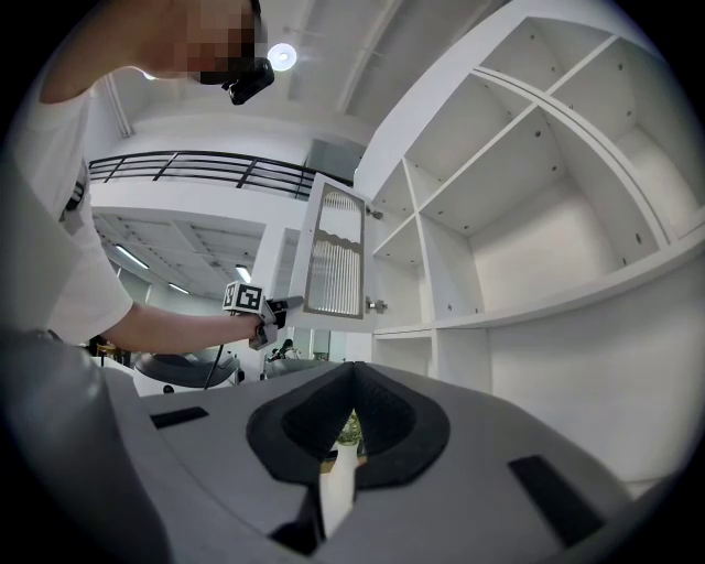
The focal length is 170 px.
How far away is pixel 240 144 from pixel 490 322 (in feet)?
13.306

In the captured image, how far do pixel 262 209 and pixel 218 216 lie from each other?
0.511 m

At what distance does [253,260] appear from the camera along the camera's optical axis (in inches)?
112.79

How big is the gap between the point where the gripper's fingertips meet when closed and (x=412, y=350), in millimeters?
585

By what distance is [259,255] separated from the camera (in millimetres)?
1508

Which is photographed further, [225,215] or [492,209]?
[225,215]

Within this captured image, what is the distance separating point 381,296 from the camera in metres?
0.636

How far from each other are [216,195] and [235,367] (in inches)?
74.03

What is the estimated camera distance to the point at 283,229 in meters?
1.691

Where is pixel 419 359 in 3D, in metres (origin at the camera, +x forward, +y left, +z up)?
(0.595, -0.255, -0.318)

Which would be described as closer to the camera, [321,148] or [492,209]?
[492,209]

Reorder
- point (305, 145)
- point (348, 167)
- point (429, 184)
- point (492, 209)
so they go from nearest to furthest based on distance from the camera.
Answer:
point (492, 209) → point (429, 184) → point (305, 145) → point (348, 167)

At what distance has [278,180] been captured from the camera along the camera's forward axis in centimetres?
205.9

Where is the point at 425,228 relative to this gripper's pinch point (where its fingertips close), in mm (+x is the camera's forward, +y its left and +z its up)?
(319, -202, 193)

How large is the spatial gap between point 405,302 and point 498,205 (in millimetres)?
480

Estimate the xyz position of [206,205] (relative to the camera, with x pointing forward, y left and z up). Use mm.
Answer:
(1414, 1675, 837)

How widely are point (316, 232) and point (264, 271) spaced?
113.7 centimetres

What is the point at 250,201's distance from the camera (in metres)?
1.626

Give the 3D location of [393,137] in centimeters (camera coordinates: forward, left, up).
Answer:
(123.2, -36.0, 131.0)

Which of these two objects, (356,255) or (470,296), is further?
(356,255)

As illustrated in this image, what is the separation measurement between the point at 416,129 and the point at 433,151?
67.9cm

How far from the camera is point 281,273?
3.255 m

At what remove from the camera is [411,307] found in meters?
0.676

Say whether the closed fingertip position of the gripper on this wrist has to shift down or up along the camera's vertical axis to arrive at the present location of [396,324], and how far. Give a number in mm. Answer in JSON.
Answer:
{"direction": "down", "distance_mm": 122}

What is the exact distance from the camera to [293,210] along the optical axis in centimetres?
179.9

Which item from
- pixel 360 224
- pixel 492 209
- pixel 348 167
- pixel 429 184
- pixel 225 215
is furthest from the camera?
pixel 348 167

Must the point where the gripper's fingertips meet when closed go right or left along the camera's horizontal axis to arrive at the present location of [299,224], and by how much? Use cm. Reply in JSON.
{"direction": "left", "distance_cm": 62.4}
